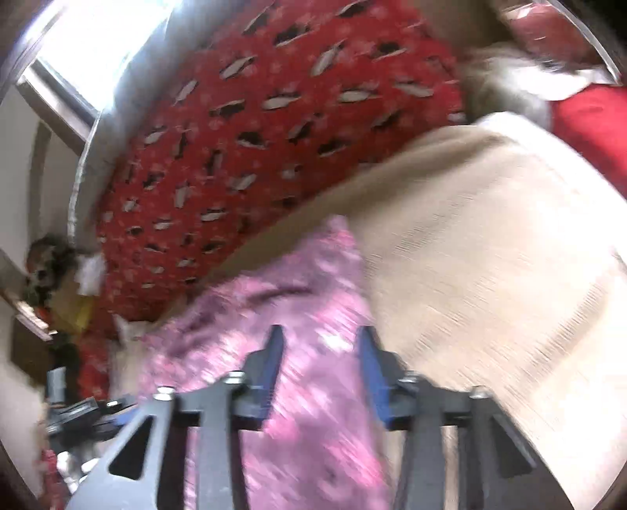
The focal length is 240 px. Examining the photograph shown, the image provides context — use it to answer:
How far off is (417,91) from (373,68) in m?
0.066

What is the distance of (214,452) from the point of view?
0.043 meters

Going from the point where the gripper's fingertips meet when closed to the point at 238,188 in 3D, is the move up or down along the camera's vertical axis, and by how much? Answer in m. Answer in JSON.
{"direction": "up", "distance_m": 0.157}

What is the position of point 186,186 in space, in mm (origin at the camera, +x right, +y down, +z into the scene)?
(-210, -130, 332)

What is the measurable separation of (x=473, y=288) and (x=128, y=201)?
1.645 feet

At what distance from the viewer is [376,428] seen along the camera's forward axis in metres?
0.086

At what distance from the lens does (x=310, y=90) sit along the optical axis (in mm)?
247

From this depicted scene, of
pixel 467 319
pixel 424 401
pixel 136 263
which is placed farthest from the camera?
pixel 136 263

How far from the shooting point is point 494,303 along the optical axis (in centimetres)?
7.9

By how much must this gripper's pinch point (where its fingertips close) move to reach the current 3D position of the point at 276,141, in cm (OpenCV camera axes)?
(-5.7, -20.8, 16.6)

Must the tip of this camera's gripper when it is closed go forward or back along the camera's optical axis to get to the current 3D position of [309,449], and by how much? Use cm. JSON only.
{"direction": "back", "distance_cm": 3.2}

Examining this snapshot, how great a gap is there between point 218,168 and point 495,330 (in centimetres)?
36.8

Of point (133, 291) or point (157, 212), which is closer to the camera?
point (157, 212)

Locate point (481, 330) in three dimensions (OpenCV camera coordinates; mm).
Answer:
(65, 25, 78)

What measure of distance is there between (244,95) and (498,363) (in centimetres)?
35.2

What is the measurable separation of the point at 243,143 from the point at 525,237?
1.088 ft

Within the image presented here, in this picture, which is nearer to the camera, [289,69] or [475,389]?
[475,389]

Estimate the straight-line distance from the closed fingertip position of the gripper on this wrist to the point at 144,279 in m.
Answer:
0.544

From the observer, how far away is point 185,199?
34.8cm

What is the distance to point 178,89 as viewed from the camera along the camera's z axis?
0.220 metres

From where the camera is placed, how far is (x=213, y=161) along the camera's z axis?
30.8cm

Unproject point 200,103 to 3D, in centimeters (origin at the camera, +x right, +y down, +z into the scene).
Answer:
(-15.8, -22.2, 24.4)

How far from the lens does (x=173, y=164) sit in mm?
303

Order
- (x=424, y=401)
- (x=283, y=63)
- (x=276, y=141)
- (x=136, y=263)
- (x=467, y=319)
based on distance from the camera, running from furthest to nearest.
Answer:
(x=136, y=263), (x=276, y=141), (x=283, y=63), (x=467, y=319), (x=424, y=401)

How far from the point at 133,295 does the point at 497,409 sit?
735mm

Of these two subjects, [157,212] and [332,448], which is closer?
[332,448]

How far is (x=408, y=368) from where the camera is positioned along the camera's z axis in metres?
0.090
